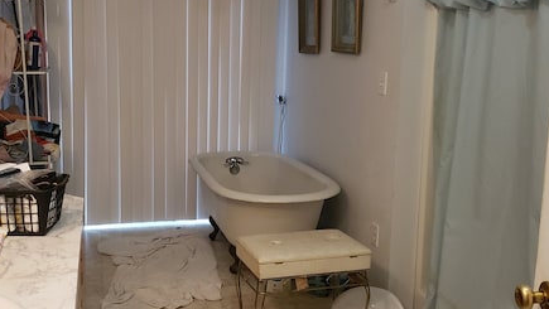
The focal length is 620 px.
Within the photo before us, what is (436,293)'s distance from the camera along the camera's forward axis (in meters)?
3.02

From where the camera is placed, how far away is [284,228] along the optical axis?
358 cm

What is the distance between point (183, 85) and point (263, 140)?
0.78 meters

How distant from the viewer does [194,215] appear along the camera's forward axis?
4.88m

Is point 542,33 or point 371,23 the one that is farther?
point 371,23

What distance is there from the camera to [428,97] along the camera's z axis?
317cm

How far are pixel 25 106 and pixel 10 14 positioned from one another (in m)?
0.73

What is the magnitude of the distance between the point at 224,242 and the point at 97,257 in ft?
2.93

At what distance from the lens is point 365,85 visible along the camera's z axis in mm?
3540

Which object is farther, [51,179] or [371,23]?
[371,23]

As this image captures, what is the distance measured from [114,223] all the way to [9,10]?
67.8 inches

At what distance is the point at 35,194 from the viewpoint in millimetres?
1873

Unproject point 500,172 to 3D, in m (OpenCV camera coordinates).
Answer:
(0.93, 0.07, 2.66)

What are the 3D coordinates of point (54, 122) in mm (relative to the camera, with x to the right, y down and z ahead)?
(-1573, -226, 4368)

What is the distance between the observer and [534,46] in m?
2.47

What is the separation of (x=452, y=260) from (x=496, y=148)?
56 cm

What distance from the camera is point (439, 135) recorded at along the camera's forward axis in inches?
122

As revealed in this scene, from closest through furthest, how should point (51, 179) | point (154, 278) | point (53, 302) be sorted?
point (53, 302) → point (51, 179) → point (154, 278)

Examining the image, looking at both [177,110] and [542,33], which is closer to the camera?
[542,33]

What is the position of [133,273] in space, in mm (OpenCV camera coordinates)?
(-871, 731, 3804)

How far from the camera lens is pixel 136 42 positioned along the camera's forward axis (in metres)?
4.49

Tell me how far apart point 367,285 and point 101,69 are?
2.54 m

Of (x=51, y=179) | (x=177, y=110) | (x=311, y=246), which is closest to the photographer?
(x=51, y=179)
